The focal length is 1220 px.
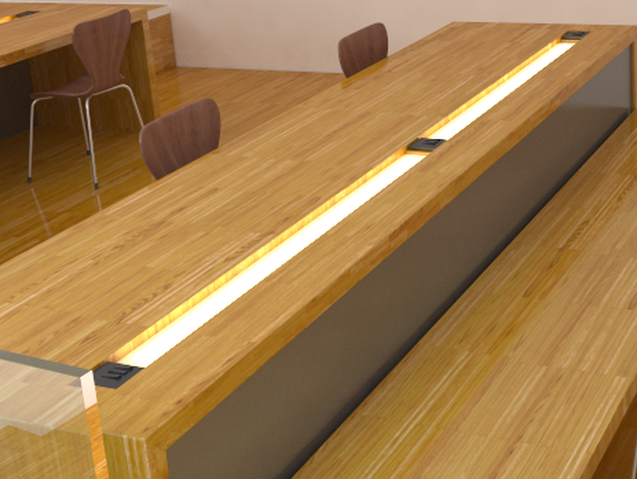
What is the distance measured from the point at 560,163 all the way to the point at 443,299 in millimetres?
991

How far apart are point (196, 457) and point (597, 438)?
2.68 ft

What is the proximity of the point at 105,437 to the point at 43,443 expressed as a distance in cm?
12

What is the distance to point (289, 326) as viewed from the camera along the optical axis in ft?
7.65

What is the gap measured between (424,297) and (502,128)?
687 mm

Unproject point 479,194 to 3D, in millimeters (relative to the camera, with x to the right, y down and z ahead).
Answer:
(426, -118, 3208)

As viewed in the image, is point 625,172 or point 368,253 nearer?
point 368,253

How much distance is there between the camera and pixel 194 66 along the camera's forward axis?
730 centimetres

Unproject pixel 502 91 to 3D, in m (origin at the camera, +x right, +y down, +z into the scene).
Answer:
(0.59, -0.47, 3.86)

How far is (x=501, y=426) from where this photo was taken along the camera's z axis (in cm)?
249

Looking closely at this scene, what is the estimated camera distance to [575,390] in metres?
2.60

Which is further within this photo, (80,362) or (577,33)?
(577,33)

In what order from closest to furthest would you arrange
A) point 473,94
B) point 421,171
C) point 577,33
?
1. point 421,171
2. point 473,94
3. point 577,33

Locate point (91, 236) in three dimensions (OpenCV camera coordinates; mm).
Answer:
(-520, -10, 2851)

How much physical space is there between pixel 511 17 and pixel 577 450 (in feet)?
13.8

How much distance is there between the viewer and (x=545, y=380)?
265cm

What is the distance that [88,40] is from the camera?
16.6 ft

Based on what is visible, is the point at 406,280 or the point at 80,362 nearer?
the point at 80,362

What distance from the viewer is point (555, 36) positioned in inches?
176

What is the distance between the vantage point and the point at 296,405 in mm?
2412

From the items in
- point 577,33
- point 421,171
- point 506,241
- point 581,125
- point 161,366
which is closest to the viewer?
point 161,366

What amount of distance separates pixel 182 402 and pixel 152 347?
282 mm

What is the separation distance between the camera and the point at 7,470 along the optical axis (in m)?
1.97
